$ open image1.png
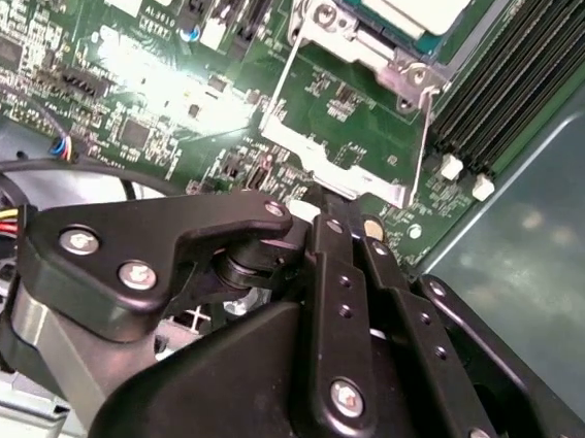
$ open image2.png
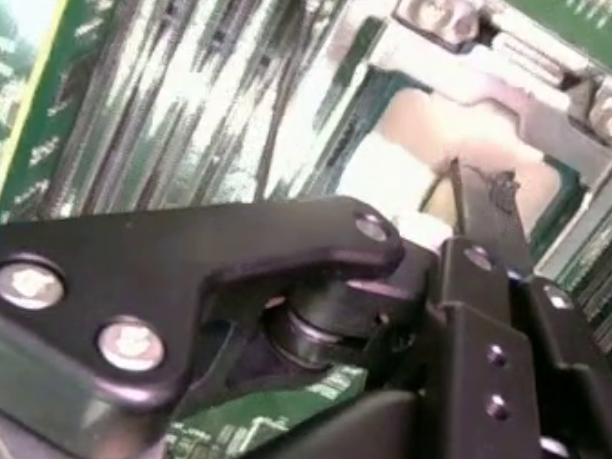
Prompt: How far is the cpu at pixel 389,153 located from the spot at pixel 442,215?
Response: 18 millimetres

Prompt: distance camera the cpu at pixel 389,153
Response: 154 millimetres

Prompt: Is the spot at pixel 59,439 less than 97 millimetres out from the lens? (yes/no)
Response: yes

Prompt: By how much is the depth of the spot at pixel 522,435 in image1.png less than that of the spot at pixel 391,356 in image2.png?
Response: 29 millimetres

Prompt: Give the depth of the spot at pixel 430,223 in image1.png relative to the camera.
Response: 216 millimetres

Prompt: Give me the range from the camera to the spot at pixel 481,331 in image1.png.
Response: 107 millimetres

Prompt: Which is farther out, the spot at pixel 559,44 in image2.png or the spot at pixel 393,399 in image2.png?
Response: the spot at pixel 559,44 in image2.png

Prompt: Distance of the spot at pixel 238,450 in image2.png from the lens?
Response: 208 millimetres

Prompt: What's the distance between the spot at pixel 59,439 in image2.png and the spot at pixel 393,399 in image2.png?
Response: 37 millimetres

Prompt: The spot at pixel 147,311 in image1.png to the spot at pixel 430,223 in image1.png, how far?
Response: 178 millimetres

